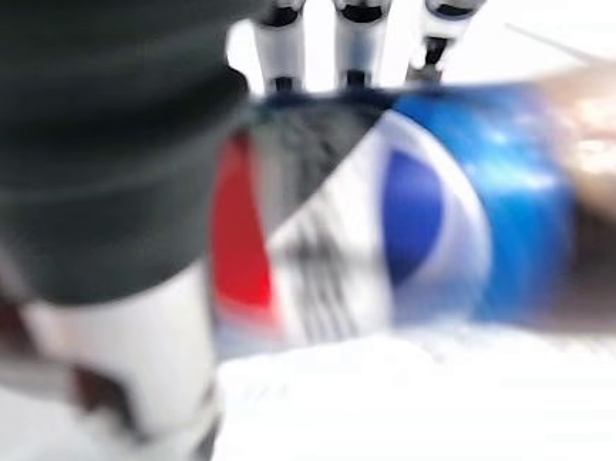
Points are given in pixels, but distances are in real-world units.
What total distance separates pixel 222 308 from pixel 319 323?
20 millimetres

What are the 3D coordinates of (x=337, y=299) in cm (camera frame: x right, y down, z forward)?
(0.6, 1.4, 9.1)

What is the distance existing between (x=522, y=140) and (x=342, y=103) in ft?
0.124

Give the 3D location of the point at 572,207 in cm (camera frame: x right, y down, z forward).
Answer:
(5.2, -0.5, 9.0)

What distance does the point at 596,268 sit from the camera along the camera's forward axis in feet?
0.301

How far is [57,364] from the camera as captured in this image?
86 mm

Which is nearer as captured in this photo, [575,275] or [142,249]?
[142,249]

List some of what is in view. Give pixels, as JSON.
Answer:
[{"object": "blue label", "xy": [431, 219]}]

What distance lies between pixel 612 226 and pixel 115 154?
9.1 centimetres

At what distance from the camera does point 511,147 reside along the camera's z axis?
9.2 centimetres

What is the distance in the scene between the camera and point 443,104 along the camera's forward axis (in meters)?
0.097

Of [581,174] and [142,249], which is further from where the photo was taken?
[581,174]

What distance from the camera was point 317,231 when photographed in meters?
0.091

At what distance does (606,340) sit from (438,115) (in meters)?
0.059

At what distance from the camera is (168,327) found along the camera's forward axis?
7.1 cm

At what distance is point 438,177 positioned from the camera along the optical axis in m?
0.091

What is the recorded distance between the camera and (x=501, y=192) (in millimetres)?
90

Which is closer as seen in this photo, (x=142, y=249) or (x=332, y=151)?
(x=142, y=249)
